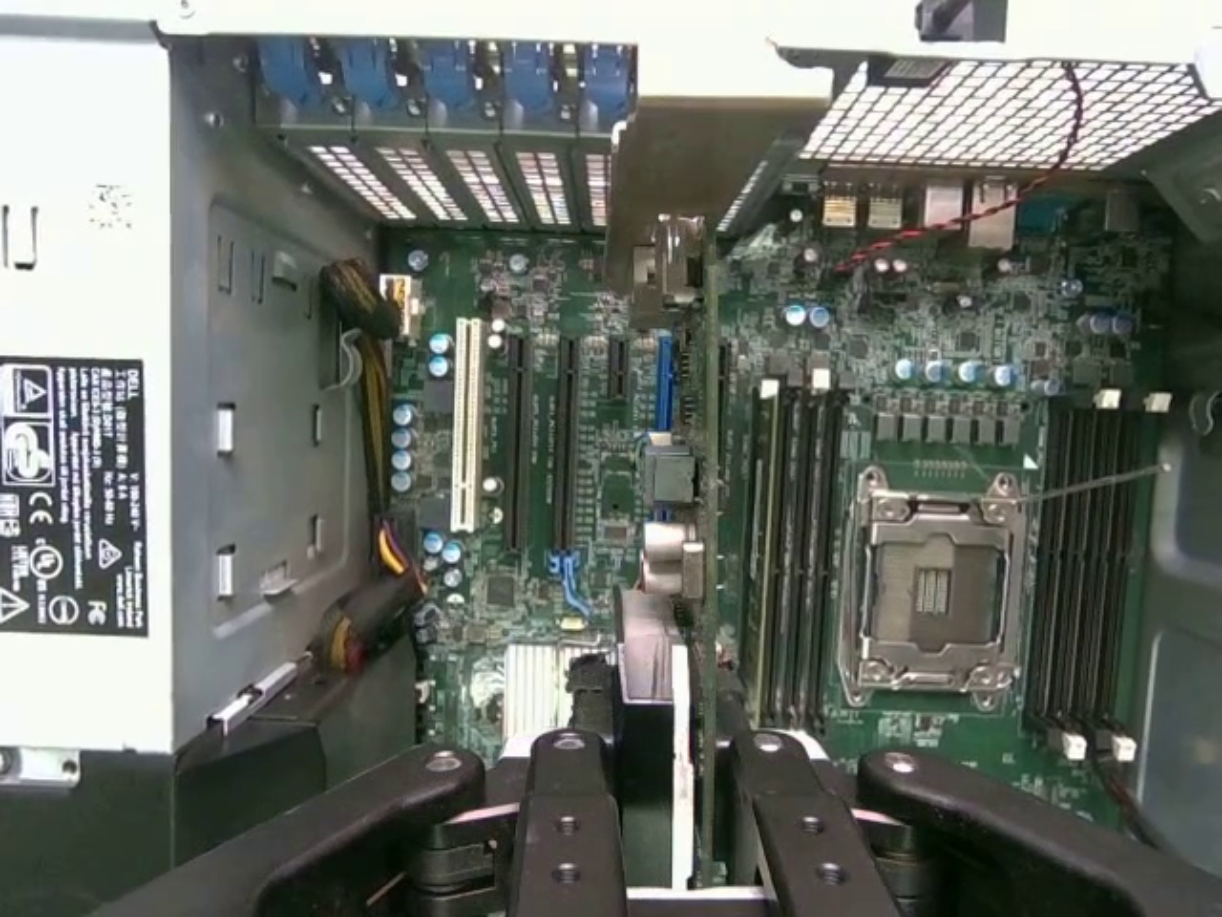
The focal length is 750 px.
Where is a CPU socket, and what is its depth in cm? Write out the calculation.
Pixel: (928, 572)
Edges: (927, 690), (938, 494)
Size in pixels = √((938 − 927)² + (690 − 494)²) = 196 px
Physical size ≈ 8.3 cm
Depth = focal length × physical size ÷ size in pixels = 750 × 8.3 ÷ 196 = 31.8 cm
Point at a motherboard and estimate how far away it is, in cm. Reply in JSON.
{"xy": [573, 499], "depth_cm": 31.5}
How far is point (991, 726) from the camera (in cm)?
32.1
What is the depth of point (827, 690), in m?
0.320
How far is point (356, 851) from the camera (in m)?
0.086
